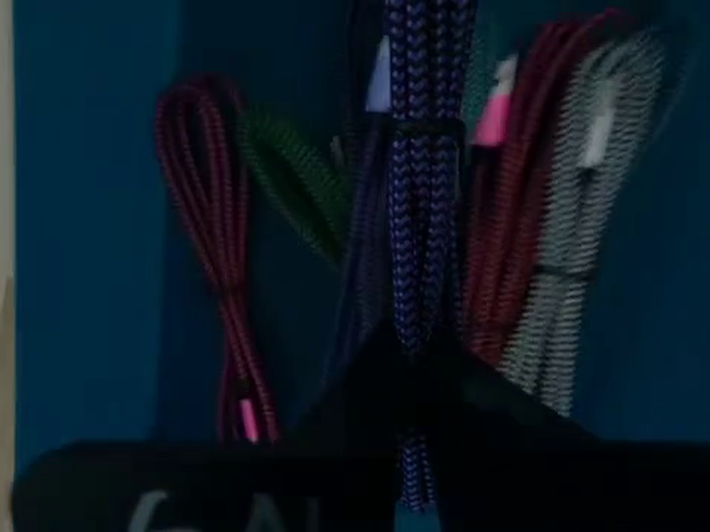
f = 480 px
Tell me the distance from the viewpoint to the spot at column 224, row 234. About 0.169 m
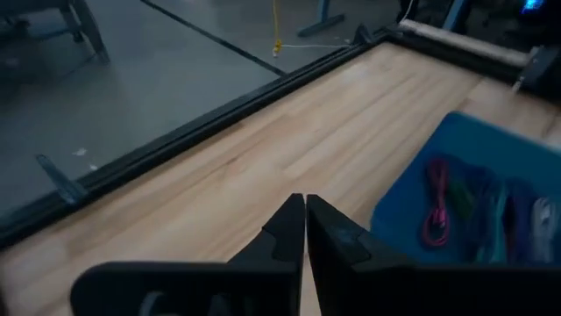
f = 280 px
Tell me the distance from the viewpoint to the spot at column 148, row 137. About 1.794 m
